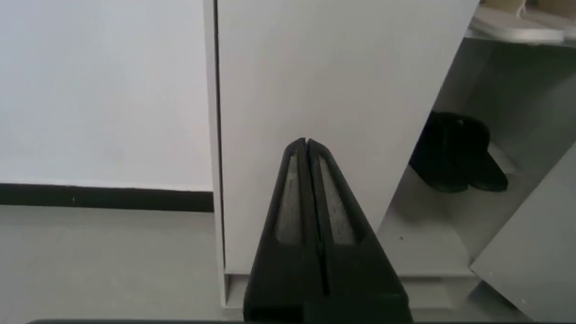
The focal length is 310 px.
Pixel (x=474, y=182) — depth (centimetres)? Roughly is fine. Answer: It's 45 centimetres away.
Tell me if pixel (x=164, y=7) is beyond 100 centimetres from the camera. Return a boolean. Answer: False
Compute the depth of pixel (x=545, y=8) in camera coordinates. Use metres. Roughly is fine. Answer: The depth is 0.41 metres.
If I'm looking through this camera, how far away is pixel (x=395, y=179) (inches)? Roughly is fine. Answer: Looks like 16 inches.
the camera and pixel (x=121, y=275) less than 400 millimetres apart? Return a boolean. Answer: False
